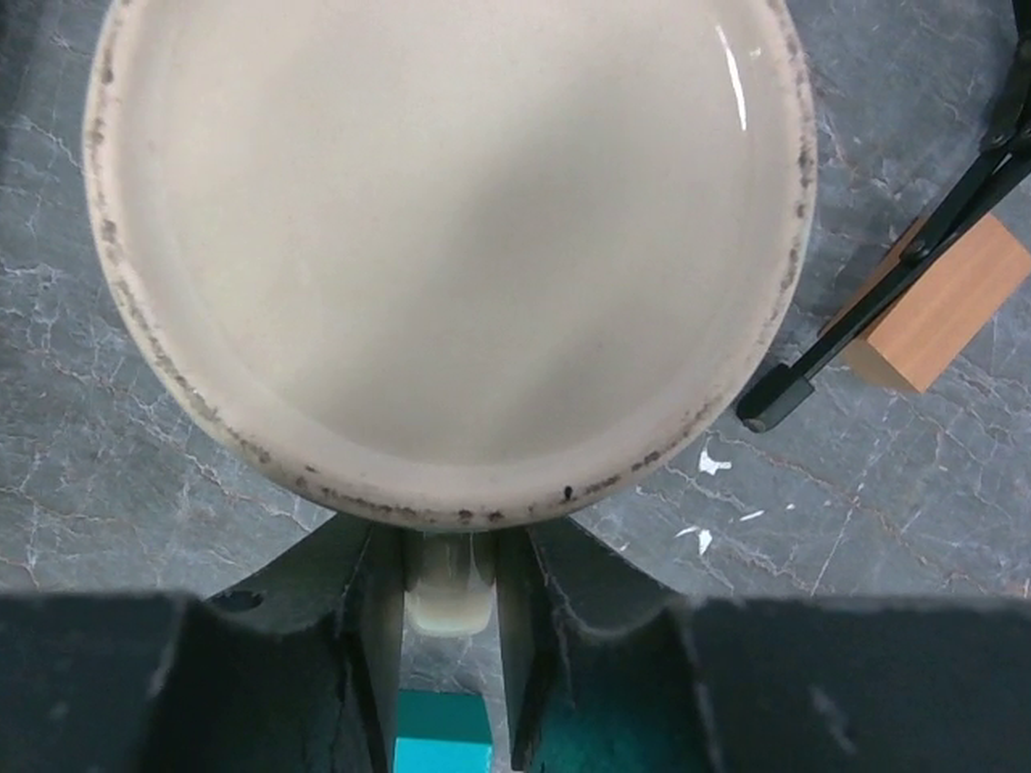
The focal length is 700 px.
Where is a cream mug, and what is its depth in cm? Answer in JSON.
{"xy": [450, 205], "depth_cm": 7.3}
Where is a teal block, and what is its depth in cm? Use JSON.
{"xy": [440, 720], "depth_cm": 20.5}
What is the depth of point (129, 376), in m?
0.201
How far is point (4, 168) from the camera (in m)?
0.192
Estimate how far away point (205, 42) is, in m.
0.071
